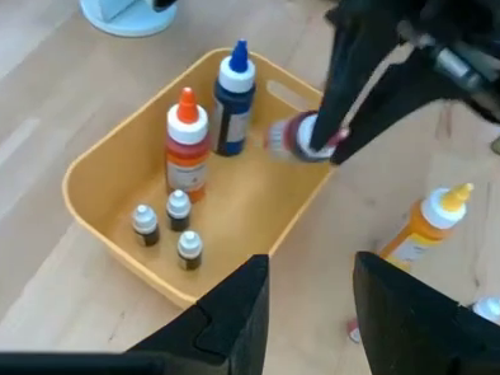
Question: From the camera's view, does the yellow bottle at x=438, y=211 sit to the right or to the left of the orange tray at x=263, y=190?
A) left
B) right
Answer: B

Question: On screen, must the yellow bottle at x=438, y=211 move down or up to reach the blue-capped bottle at x=235, y=88?
A) up
B) down
Answer: A

Question: Which direction, right or left, would a robot push the blue-capped bottle at x=235, y=88 to get it to the yellow bottle at x=438, y=211?
A) left
B) right
Answer: B

Question: Is the measured width of the blue-capped bottle at x=235, y=88 above 0.7 inches?
A) Yes
B) No
Answer: A

